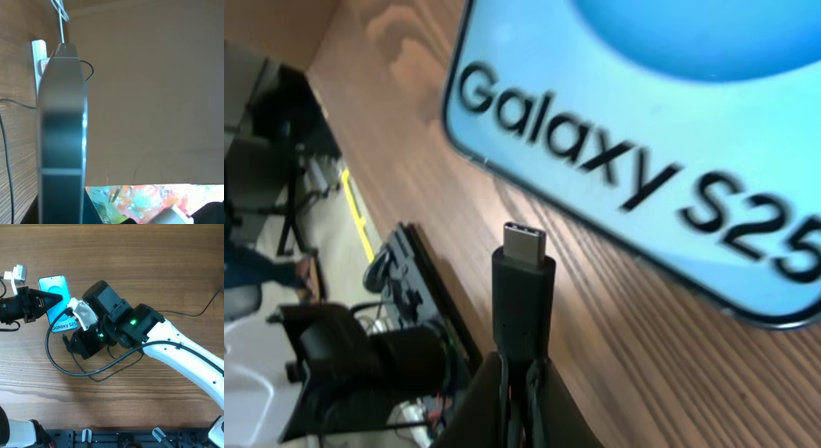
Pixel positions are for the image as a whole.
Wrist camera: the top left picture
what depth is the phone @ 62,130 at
0.053 meters or so.
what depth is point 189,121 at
1.004 meters or so.
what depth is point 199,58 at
0.986 meters or so.
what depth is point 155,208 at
2.483 meters or so.
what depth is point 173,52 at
0.989 meters or so.
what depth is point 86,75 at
1.019 meters or so.
